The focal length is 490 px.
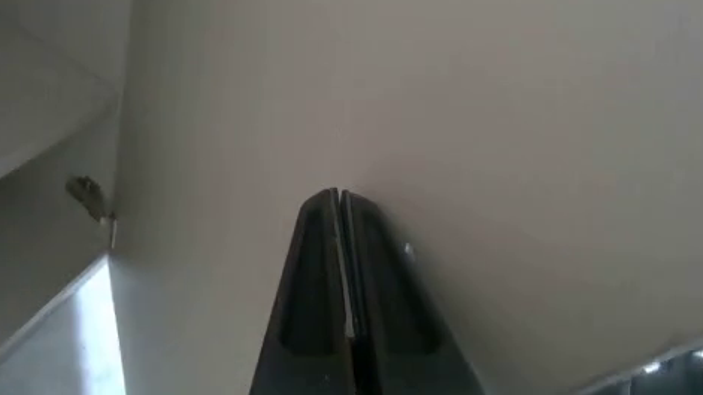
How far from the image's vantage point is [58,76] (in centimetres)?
41.4

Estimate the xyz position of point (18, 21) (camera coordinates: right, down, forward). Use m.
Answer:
(-0.308, -0.164, 0.430)

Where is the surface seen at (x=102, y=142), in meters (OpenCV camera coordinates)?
(-0.249, -0.055, 0.467)

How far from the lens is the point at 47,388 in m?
0.60

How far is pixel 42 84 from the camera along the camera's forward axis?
40.1 cm

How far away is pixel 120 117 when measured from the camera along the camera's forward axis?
0.44 metres

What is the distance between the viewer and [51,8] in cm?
41.0

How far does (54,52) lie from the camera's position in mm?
432

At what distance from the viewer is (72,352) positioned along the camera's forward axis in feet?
2.10

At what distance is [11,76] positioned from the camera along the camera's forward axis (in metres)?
0.39

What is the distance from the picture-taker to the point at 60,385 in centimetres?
61.0

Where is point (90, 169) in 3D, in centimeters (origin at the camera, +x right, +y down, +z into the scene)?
(-28.4, -3.1, 50.5)
